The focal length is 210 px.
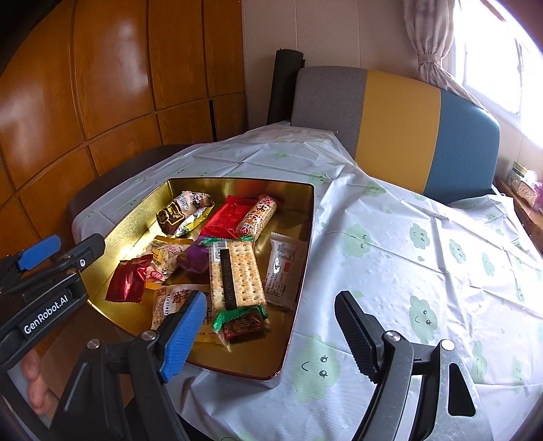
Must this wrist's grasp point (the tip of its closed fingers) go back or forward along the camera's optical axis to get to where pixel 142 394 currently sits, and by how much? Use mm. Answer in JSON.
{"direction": "back", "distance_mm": 89}

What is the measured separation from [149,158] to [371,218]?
77.8cm

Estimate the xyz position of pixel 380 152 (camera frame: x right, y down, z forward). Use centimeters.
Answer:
(51.1, -39.2, 81.2)

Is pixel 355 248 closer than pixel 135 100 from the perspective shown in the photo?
Yes

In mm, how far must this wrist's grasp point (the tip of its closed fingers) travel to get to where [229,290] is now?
61

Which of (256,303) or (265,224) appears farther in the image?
(265,224)

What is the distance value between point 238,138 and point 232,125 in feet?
2.26

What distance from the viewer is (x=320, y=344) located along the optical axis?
17.7 cm

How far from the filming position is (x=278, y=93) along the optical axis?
0.99m

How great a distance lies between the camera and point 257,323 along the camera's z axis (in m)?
0.18

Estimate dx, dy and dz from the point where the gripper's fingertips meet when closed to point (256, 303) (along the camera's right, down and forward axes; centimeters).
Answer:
(-1.2, 2.0, 4.1)

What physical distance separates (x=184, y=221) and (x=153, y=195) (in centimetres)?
9.1

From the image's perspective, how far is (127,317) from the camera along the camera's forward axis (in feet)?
0.64

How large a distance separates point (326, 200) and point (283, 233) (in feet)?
0.40

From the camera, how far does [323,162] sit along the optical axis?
502mm

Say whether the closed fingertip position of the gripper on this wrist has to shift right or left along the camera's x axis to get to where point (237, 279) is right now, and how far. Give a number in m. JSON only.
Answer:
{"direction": "left", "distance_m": 0.031}

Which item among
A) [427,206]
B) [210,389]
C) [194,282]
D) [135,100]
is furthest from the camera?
[135,100]

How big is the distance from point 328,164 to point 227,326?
1.490 ft

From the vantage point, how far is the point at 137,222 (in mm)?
296

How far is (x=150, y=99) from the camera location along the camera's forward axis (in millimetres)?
713

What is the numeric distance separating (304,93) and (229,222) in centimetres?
95.8

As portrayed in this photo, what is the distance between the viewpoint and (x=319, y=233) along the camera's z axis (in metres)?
0.30

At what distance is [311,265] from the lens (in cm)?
25.4

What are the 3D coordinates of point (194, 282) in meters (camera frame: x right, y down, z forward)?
(-0.089, 0.054, 0.234)

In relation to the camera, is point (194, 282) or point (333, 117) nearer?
point (194, 282)

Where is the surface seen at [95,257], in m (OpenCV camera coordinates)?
(-0.133, 0.016, 0.118)

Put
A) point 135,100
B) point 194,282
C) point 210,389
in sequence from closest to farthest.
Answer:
point 210,389 < point 194,282 < point 135,100
